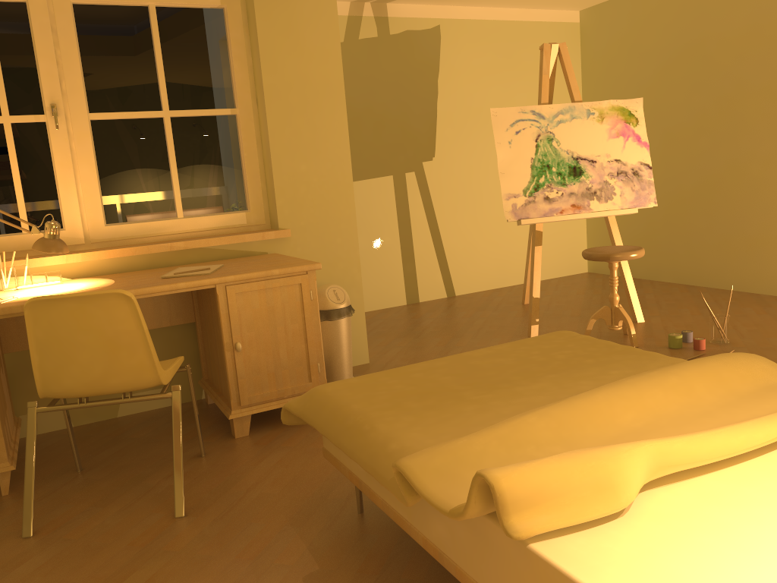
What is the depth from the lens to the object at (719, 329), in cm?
377.6
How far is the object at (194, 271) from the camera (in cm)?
299.5
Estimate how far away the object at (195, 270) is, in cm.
306.6
